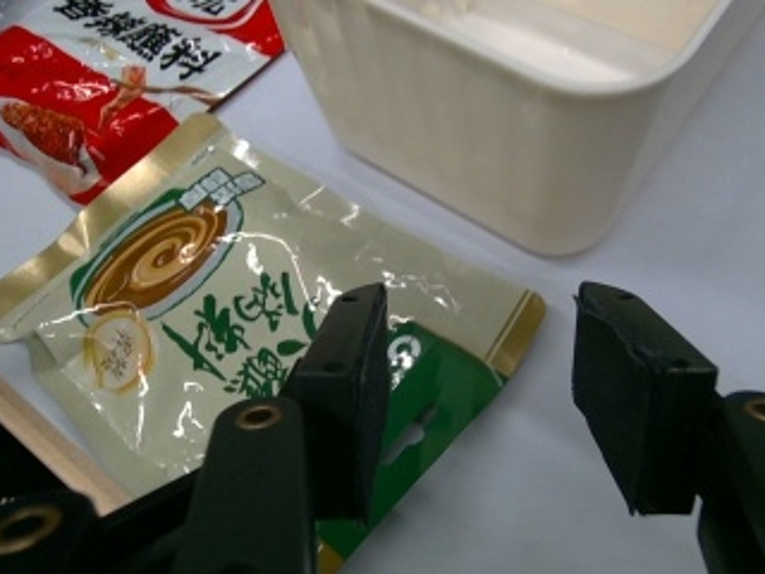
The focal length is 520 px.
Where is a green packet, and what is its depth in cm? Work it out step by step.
Pixel: (163, 309)
Endpoints: (113, 477), (358, 209)
Apparent span = √((358 - 113)² + (477 - 209)²) = 363 px
True span ≈ 13.1 cm
Distance from the camera = focal length × true span / apparent span = 520 × 13.1 / 363 = 18.8 cm
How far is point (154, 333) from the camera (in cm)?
18.1
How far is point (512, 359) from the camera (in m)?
0.18
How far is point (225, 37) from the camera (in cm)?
27.6
